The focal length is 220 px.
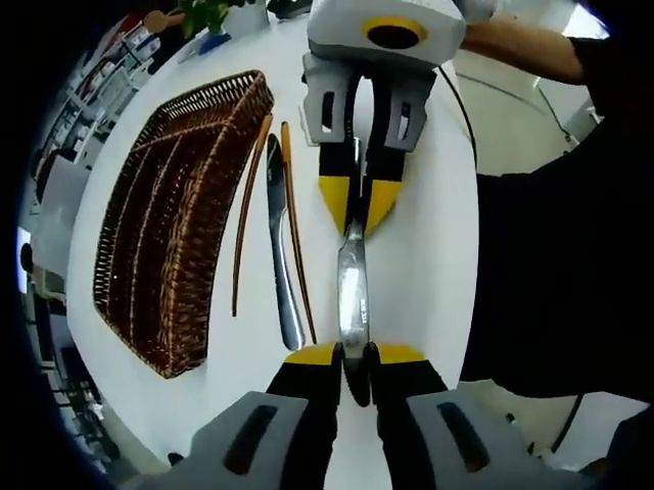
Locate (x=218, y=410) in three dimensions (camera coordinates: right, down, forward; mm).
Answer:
(-140, 172, 153)

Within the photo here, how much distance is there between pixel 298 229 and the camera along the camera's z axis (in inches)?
7.26

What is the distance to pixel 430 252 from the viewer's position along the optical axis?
174 millimetres

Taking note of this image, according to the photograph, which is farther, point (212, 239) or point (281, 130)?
point (281, 130)

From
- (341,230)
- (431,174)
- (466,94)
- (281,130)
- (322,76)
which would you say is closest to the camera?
(322,76)

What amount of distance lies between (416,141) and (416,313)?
0.429 ft

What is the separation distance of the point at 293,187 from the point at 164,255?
17.3 cm

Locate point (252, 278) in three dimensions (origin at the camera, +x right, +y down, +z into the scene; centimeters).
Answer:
(-8.4, 2.4, 17.9)

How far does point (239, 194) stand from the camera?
0.196m

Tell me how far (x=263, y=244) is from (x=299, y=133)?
12.7cm

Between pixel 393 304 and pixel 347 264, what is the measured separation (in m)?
0.056

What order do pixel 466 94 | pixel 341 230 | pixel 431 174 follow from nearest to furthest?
pixel 341 230, pixel 431 174, pixel 466 94

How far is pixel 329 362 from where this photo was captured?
90 mm

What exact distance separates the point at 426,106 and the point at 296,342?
0.950 feet

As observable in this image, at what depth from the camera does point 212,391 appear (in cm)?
15.8

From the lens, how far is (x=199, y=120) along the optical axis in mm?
224

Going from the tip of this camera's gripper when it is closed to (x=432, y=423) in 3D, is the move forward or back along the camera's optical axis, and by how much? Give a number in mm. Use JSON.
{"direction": "back", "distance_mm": 79}

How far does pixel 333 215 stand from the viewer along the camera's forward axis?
151mm

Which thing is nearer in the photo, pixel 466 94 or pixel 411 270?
pixel 411 270

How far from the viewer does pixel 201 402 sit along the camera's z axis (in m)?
0.154

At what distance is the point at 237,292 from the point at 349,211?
0.408 feet

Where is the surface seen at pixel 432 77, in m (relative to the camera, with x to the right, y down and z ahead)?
(0.054, -0.110, 0.096)

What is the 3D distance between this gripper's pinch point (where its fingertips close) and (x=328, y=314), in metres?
0.047

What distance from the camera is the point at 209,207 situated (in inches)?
6.39

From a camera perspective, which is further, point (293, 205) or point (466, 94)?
point (466, 94)

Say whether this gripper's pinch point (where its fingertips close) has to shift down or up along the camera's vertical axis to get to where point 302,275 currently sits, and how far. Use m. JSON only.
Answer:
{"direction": "up", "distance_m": 0.031}

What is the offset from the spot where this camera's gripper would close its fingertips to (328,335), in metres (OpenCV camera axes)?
(-0.013, 0.018, 0.042)
